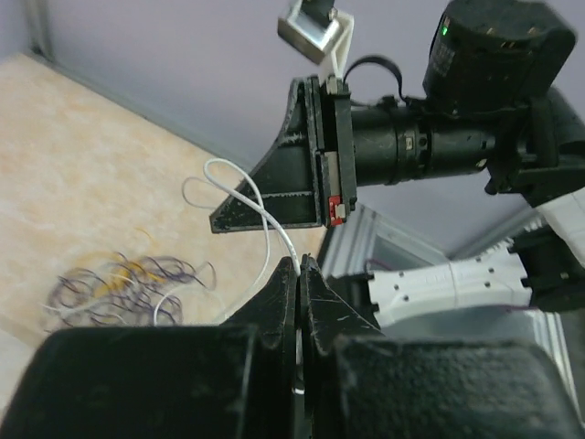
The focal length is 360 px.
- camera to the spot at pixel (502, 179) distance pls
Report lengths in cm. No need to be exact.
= 25
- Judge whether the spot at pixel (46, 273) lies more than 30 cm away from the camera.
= yep
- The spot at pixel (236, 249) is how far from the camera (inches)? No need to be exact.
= 25
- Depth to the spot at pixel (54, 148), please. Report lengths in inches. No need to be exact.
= 24
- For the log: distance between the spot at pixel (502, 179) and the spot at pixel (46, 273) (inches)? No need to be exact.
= 22
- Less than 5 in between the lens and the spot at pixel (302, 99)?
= nope
